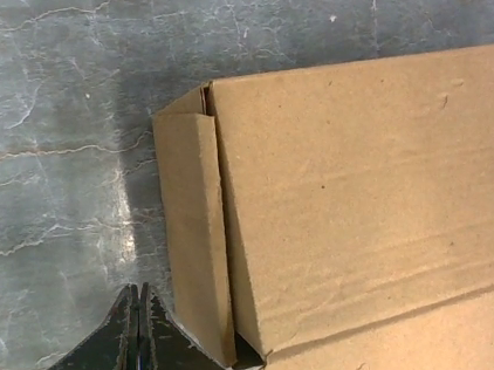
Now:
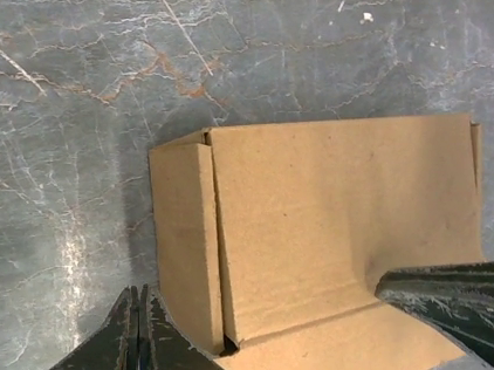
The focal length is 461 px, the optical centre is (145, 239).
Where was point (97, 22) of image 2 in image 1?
out of view
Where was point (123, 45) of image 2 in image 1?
out of view
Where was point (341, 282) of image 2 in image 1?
moved
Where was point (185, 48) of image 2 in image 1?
out of view
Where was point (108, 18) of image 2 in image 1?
out of view
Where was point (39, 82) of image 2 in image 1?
out of view
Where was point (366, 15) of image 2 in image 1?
out of view
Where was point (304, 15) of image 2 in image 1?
out of view
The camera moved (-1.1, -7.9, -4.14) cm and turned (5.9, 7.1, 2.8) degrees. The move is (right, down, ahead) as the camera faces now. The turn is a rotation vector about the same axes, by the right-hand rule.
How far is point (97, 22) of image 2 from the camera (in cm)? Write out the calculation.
Same point in image 1: out of view, so can't triangulate
Estimated depth ≈ 21.0 cm
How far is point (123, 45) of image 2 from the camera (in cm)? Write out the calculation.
Same point in image 1: out of view, so can't triangulate
Estimated depth ≈ 21.6 cm
